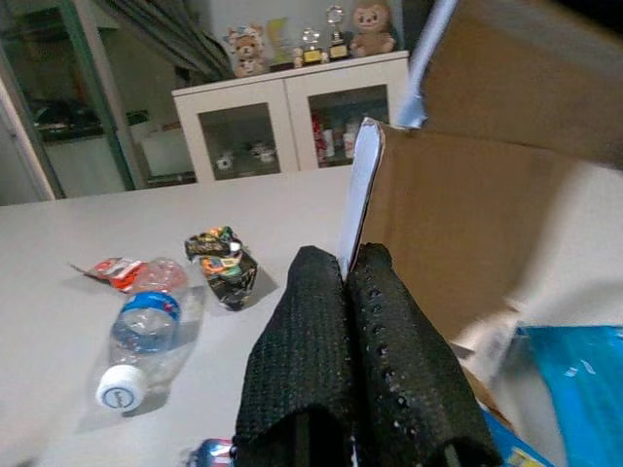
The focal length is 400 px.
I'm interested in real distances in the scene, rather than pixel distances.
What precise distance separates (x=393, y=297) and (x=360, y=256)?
0.064 feet

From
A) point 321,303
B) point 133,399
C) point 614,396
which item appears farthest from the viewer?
point 133,399

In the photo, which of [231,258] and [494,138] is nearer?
[494,138]

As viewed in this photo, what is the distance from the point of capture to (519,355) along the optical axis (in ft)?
0.829

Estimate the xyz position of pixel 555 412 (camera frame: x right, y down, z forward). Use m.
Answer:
(0.127, 0.095, 0.200)

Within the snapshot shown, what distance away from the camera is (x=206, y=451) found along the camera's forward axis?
0.216 metres

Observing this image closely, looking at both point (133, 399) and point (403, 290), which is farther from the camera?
point (133, 399)

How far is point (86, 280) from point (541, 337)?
1.601ft

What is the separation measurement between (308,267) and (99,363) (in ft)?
1.071

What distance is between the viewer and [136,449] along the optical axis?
24.8cm

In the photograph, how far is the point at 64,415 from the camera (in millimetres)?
286

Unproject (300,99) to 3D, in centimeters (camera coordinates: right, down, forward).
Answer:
(-2.6, -37.2, 113.7)

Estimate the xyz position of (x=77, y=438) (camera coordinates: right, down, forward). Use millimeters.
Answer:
(-156, 142, 265)

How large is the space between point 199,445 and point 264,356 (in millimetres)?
213

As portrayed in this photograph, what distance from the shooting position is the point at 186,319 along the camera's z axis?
0.371 metres

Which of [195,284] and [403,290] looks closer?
[403,290]

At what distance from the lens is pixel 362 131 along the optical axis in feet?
0.292

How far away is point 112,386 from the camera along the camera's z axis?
259 mm

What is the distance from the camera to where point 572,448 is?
18.4 cm

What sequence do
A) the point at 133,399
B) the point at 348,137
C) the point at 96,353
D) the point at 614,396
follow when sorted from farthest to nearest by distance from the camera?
1. the point at 348,137
2. the point at 96,353
3. the point at 133,399
4. the point at 614,396

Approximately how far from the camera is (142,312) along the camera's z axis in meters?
0.314

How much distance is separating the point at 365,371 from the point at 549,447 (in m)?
0.205
